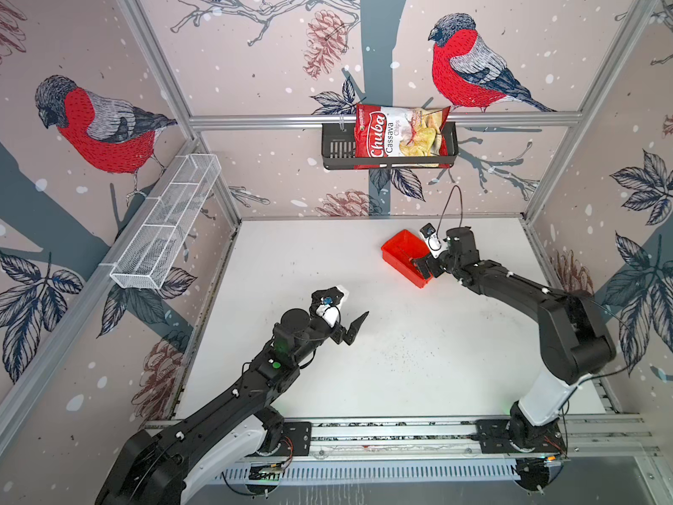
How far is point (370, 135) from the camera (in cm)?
89.7
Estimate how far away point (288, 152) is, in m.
1.058
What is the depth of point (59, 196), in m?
0.570
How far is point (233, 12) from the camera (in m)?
0.758
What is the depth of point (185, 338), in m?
0.947
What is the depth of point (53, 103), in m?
0.566
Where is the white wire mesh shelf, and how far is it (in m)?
(145, 263), 0.706 m
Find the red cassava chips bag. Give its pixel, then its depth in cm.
(382, 131), 89.0 cm
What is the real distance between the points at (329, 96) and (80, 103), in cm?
57.9
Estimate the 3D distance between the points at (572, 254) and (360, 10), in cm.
96.2
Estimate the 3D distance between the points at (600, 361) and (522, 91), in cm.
76.9
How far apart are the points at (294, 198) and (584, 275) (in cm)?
103.5
